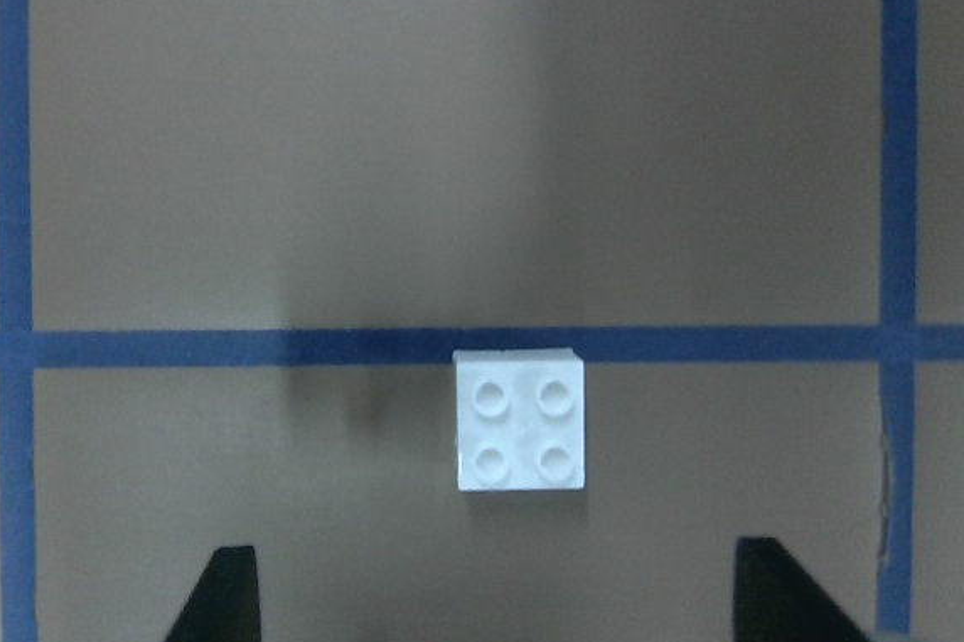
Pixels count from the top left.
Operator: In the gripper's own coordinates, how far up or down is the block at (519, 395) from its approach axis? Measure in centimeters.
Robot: 2.5 up
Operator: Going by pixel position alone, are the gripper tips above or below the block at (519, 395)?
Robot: below
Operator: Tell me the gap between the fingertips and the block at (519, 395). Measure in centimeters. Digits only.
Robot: 4.4
